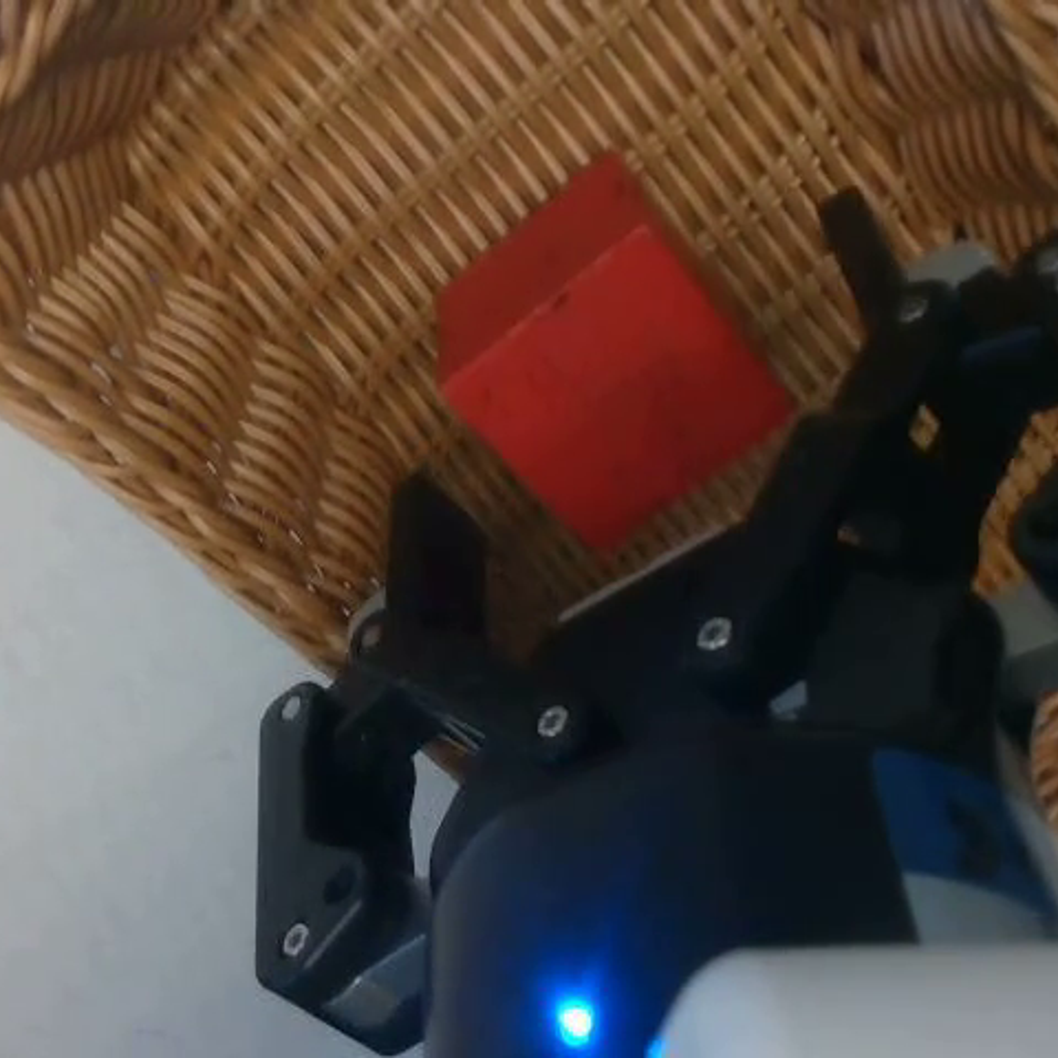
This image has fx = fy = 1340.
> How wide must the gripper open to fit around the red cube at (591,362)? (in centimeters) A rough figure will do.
5 cm
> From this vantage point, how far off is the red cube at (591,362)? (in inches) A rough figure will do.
10 in
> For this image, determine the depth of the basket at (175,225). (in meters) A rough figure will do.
0.29 m
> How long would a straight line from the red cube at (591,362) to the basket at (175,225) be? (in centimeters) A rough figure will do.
10 cm
